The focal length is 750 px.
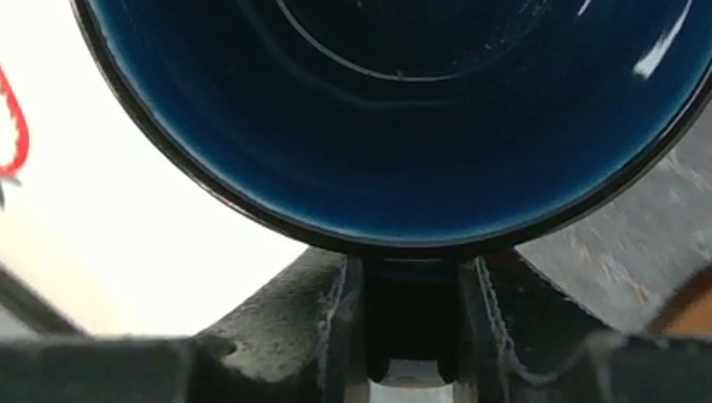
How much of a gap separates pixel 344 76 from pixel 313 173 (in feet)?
0.13

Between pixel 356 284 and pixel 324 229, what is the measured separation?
0.037 ft

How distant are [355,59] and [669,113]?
7.1 centimetres

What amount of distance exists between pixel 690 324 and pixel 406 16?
12.2cm

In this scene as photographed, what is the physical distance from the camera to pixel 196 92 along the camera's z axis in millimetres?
111

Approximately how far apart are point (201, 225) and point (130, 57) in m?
0.12

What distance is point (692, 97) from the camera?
97 mm

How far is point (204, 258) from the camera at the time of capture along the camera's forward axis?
8.76 inches

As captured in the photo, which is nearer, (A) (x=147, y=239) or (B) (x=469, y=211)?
(B) (x=469, y=211)

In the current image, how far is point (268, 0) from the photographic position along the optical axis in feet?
0.47

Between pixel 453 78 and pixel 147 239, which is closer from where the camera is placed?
pixel 453 78

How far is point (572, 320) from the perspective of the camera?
8.3cm

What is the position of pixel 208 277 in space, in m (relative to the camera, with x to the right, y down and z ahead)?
(-0.042, 0.021, 0.225)

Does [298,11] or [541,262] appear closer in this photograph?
[298,11]

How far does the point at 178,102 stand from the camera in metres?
0.11

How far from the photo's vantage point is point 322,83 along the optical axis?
5.63 inches

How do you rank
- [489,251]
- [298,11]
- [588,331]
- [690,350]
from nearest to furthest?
[690,350] < [588,331] < [489,251] < [298,11]

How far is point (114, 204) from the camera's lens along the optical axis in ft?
0.72

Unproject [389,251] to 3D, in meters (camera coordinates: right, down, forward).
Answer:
(0.005, 0.007, 0.103)

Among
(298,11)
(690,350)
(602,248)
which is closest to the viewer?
(690,350)

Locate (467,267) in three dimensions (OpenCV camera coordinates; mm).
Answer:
(15, 9, 101)

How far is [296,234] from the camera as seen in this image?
106 millimetres

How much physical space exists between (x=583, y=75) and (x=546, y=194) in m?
0.03
